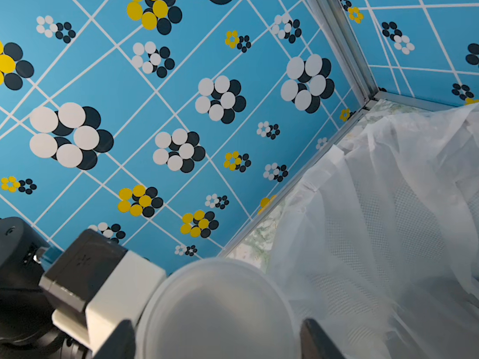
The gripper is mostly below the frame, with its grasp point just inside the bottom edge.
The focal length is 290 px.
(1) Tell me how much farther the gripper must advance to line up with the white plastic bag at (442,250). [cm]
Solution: 20.6 cm
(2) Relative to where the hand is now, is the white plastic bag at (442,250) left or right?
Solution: right
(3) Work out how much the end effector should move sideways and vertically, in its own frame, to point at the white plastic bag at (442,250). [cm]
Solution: right 26.8 cm, down 14.4 cm
